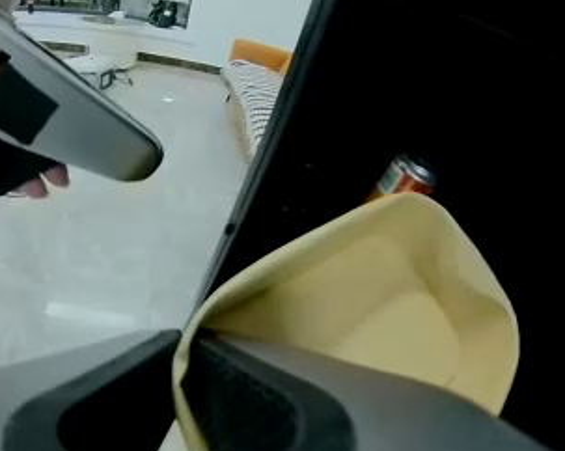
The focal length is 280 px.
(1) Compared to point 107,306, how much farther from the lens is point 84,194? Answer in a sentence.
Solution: Point 84,194 is farther by 208 mm.
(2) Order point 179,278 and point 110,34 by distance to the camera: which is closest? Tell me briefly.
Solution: Looks like point 179,278.
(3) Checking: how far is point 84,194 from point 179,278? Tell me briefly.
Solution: Around 532 mm, point to point.
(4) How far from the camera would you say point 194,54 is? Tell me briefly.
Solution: Estimated at 2373 mm.
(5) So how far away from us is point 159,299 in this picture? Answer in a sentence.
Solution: The depth is 817 mm.
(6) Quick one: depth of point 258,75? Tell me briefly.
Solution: About 1667 mm from the camera.
